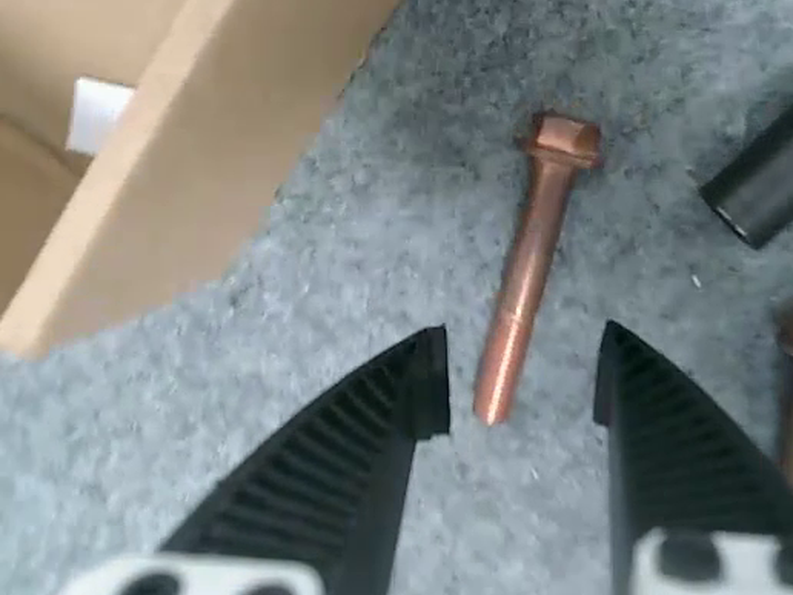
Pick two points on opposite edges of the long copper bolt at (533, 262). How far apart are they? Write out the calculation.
Physical span ≈ 7.5 cm
Endpoints: (490, 425), (571, 119)
Apparent span = √((571 - 490)² + (425 - 119)²) = 317 px
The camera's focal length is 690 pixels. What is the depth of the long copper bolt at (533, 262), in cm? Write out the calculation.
Distance = focal length · physical span / apparent span = 690 · 7.5 / 317 = 16.3 cm
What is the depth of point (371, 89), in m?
0.166
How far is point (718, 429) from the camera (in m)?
0.096
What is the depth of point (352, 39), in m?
0.150
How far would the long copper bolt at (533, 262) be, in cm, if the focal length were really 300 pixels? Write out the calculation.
Distance = focal length · physical span / apparent span = 300 · 7.5 / 317 = 7.1 cm
